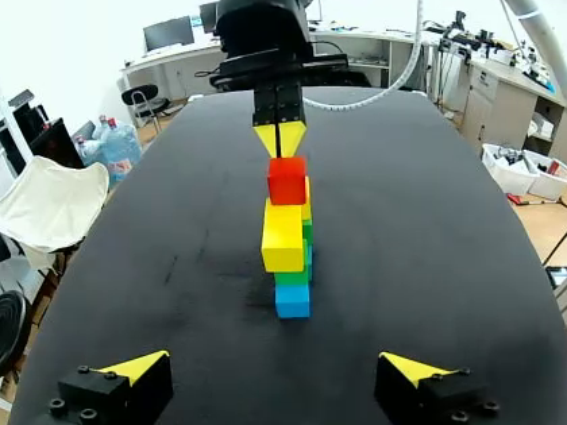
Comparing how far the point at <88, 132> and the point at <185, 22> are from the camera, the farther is the point at <185, 22>.
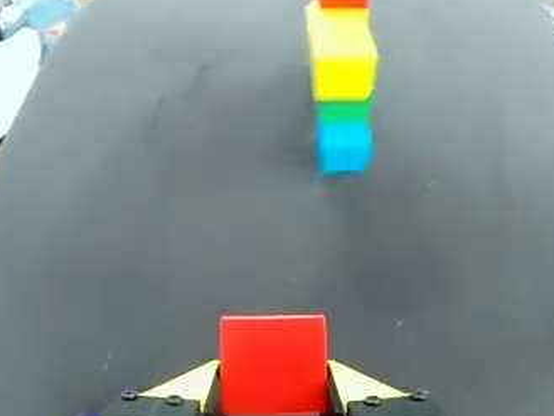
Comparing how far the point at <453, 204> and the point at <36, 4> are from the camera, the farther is the point at <36, 4>.
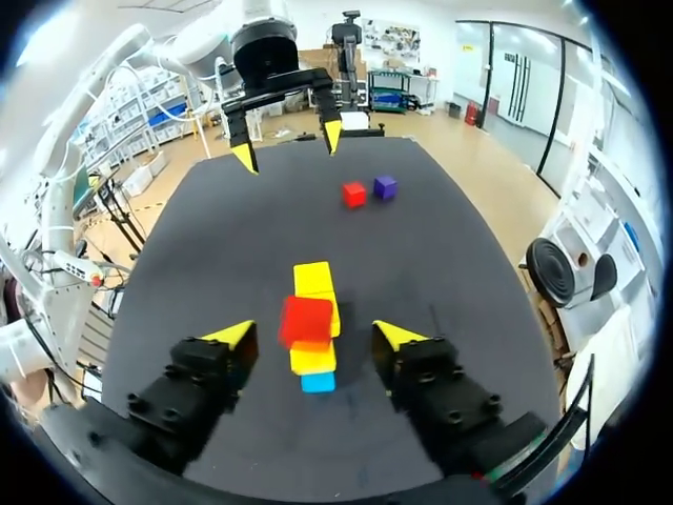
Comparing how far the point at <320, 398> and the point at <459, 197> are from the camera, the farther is the point at <459, 197>.
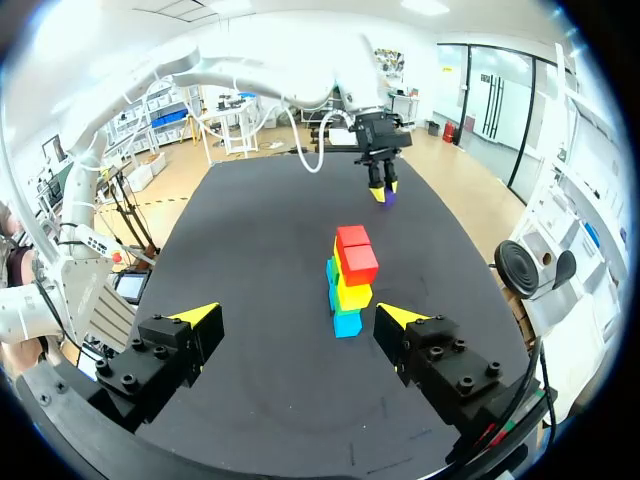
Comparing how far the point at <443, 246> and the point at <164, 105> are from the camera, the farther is the point at <164, 105>.
